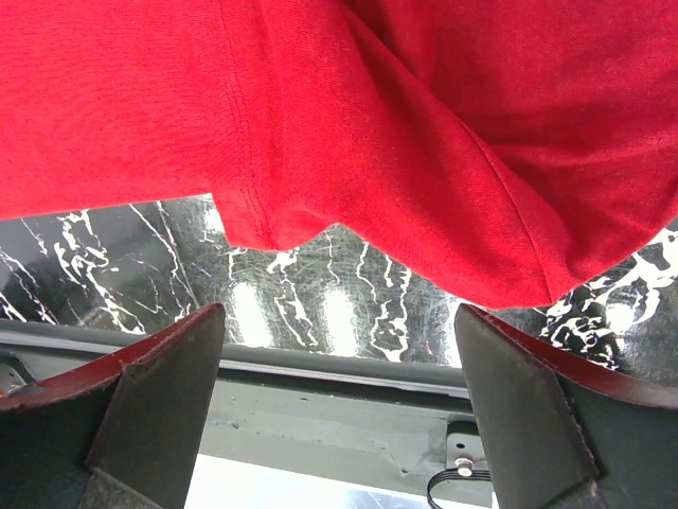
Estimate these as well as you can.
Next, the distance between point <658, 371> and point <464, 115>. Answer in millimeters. 183 millimetres.
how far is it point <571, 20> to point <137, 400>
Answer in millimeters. 180 millimetres.
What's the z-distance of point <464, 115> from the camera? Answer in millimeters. 168 millimetres.
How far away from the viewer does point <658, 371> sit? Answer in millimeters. 226 millimetres.
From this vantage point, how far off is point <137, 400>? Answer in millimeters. 86 millimetres.
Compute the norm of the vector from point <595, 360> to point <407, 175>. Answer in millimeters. 166 millimetres.
